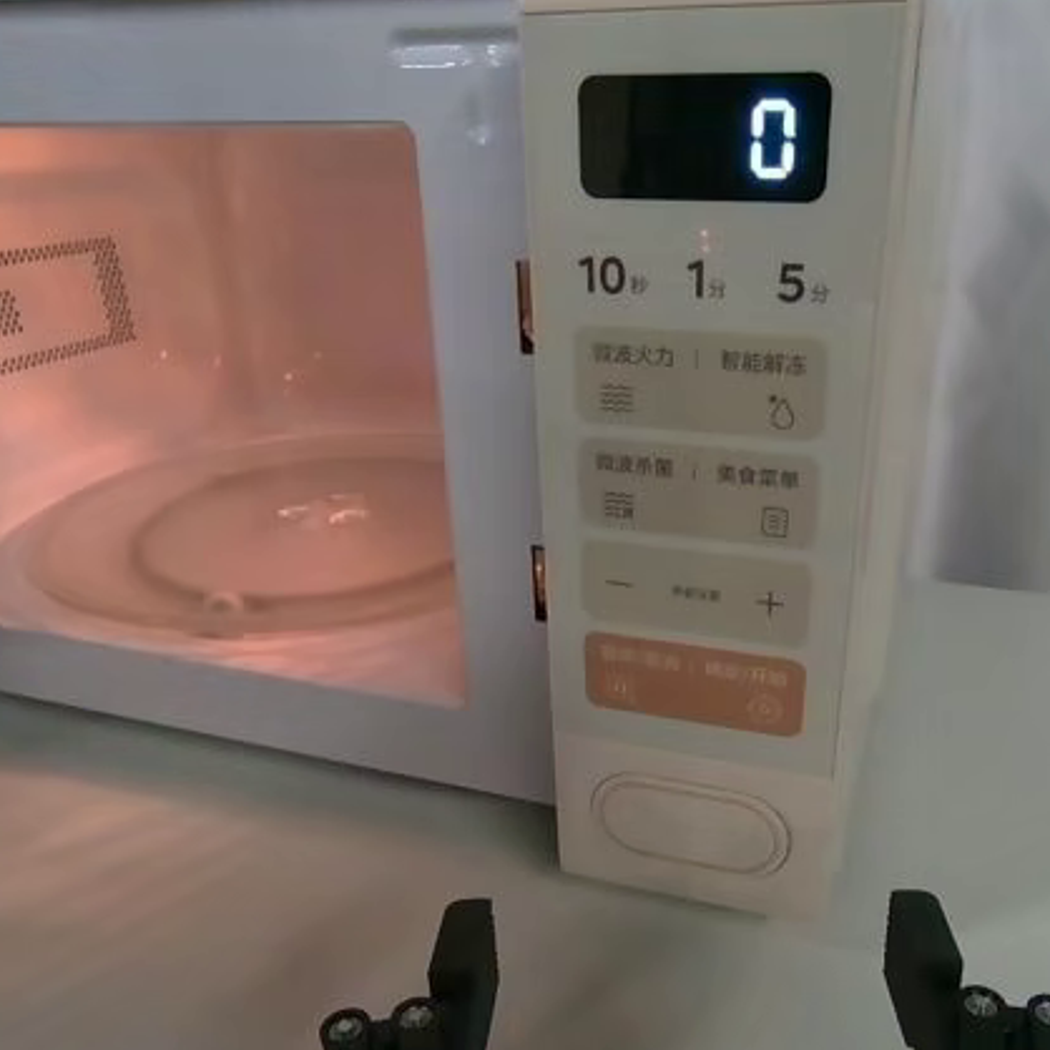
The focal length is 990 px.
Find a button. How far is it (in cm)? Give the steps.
Pixel: (659, 817)
Edges: (594, 806), (787, 841)
Apparent span = √((787 - 594)² + (841 - 806)²) = 196 px
Physical span ≈ 5.5 cm
Depth = focal length × physical span / apparent span = 990 × 5.5 / 196 = 27.8 cm
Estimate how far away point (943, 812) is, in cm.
34.9
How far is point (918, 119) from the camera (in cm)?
19.8
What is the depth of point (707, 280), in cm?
21.1
